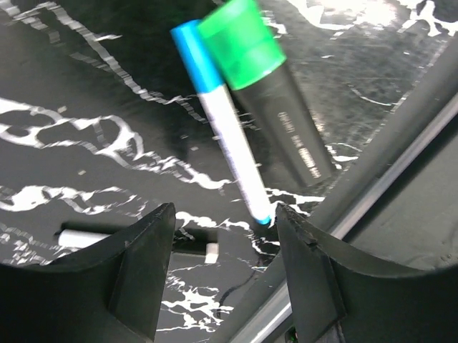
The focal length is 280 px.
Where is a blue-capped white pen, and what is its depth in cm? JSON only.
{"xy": [213, 96], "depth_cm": 13.5}
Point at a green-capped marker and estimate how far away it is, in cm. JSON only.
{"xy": [242, 46], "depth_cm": 11.7}
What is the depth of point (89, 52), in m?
0.131
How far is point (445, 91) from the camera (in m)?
0.148
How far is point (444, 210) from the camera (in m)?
0.190
